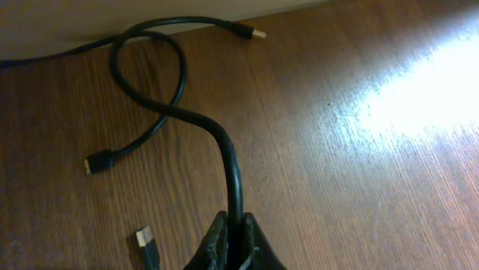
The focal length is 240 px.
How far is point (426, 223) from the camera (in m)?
0.215
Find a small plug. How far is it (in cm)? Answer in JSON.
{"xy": [99, 161], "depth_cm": 20.1}
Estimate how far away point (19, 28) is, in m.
0.199
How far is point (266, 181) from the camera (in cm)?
21.5
